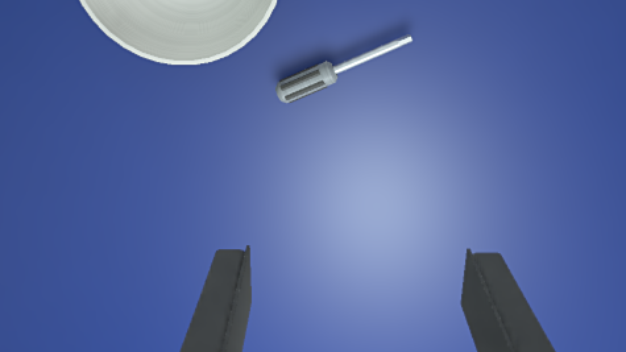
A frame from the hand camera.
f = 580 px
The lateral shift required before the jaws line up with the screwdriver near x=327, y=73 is 0.6 centimeters left.
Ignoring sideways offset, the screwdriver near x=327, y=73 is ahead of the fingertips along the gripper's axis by 29.7 centimeters.
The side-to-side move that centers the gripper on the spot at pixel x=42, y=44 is 22.0 centimeters left.
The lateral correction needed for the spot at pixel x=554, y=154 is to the right.
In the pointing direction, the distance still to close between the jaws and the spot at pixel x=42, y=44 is 31.7 centimeters.
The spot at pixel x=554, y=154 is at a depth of 46.0 centimeters.
